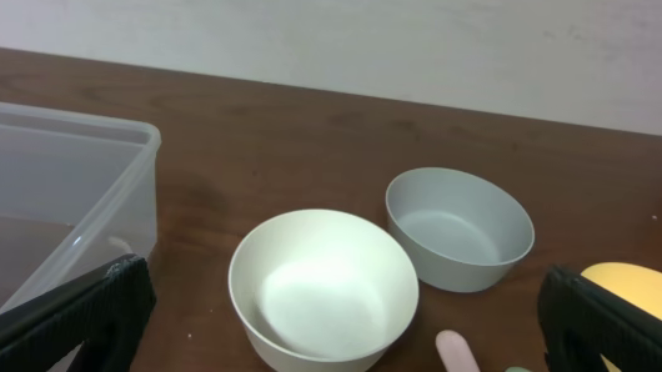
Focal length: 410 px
The side offset from the fingertips to the white bowl located at (324, 286) works out to 0.012 m left.
Along the tool axis, the white bowl located at (324, 286) sits beyond the tool tip by 0.158 m.
